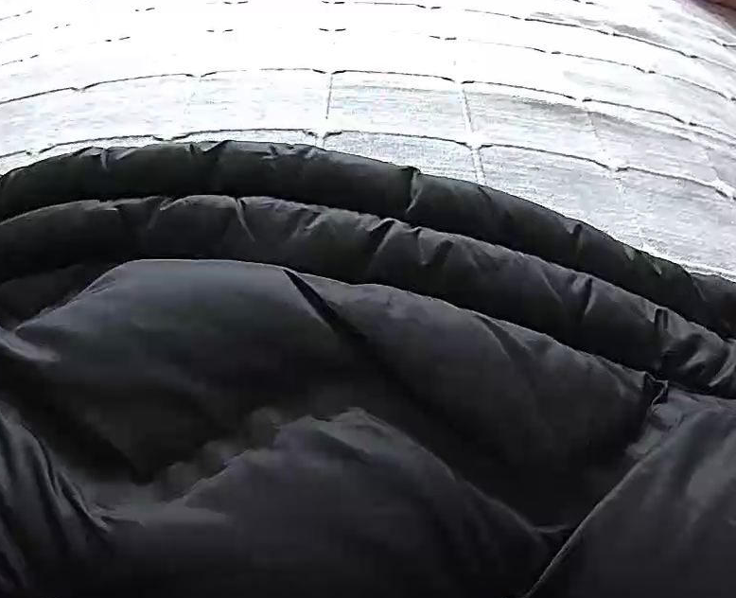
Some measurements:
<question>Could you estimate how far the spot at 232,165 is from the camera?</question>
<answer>187 millimeters.</answer>
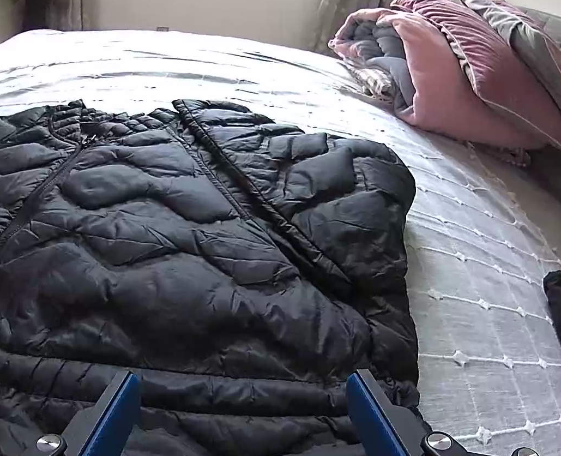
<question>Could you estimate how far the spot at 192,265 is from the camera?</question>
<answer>220 millimeters.</answer>
